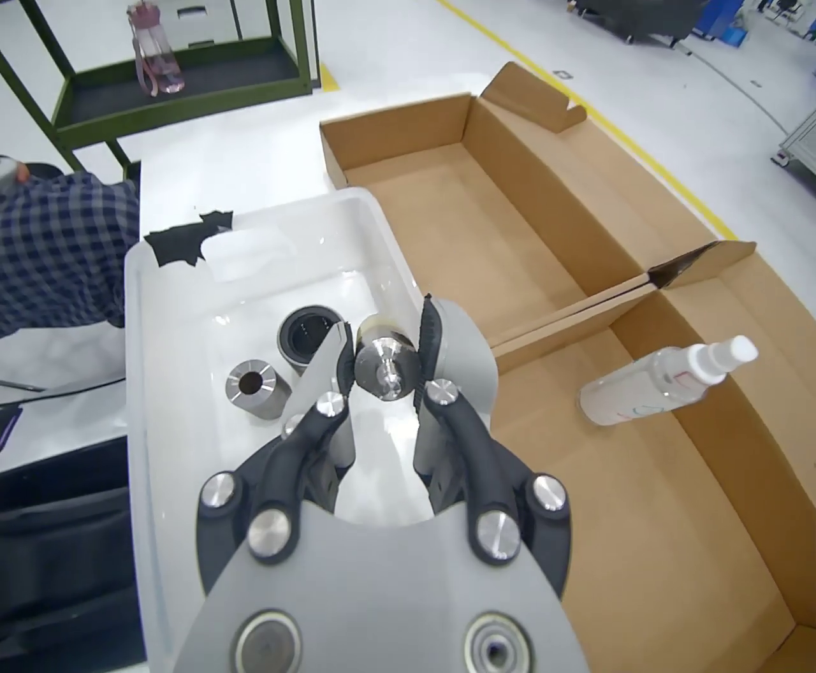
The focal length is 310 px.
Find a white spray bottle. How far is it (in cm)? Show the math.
Location: (663, 382)
Endpoints: (658, 350), (679, 407)
Size in pixels = √((679 − 658)² + (407 − 350)²) = 61 px
Real size ≈ 4.1 cm
Depth = focal length × real size / size in pixels = 310 × 4.1 / 61 = 20.8 cm
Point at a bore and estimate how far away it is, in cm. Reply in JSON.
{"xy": [254, 387], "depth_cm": 24.1}
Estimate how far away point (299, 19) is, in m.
0.68
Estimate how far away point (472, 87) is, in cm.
52.9
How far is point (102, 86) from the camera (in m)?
0.81
